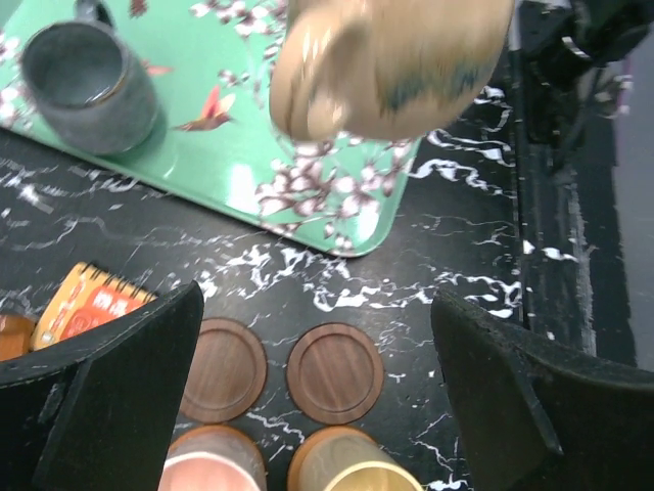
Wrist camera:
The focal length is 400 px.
[request] Suppose you stand behind the camera facing the same way. Which shoulder, left or right, is the grey mug closer to?
[reply] Left.
[request] With the camera looking straight north, which compass direction, east or west, leads from the grey mug toward the tan cup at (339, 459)?
[reply] East.
